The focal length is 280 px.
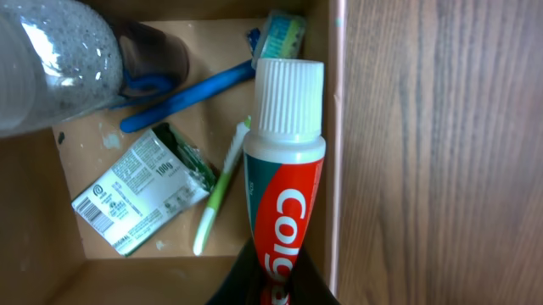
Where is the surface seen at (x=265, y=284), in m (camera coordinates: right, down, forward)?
(-0.002, 0.036, 0.075)

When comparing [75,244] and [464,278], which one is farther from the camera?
[464,278]

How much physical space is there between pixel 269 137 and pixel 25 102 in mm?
84

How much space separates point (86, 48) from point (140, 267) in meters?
0.185

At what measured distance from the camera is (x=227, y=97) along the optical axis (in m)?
0.194

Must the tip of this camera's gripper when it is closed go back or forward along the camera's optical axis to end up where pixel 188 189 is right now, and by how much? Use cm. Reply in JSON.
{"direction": "forward", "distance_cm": 8.5}

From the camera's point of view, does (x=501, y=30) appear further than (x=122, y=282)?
No

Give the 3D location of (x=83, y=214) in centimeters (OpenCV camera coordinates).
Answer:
(-13.2, 4.3, 19.0)

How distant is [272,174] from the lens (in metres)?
0.064

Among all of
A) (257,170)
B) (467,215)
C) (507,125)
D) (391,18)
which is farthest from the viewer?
(467,215)

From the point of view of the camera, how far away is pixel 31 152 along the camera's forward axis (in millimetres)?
182

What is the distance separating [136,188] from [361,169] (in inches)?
6.35

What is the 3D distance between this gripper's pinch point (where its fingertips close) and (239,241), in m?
0.140

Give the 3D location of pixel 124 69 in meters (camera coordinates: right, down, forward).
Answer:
(-0.057, -0.033, 0.106)

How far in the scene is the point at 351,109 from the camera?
198mm

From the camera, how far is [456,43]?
18.4 centimetres

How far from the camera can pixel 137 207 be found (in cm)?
18.5

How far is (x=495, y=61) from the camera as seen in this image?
18.7cm

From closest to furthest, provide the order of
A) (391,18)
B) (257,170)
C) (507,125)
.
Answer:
(257,170) → (391,18) → (507,125)

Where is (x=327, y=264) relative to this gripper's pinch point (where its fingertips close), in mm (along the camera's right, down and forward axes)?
(24, 13, 21)

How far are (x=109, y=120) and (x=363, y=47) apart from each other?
0.188 meters

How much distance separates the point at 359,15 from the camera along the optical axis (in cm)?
18.0

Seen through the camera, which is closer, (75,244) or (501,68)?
(501,68)

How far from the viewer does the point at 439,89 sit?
0.193 meters

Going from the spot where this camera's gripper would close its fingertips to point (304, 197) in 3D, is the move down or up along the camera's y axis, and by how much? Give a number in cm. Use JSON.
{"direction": "up", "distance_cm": 2.3}

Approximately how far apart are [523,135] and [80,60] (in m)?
0.276

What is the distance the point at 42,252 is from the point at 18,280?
0.82 inches
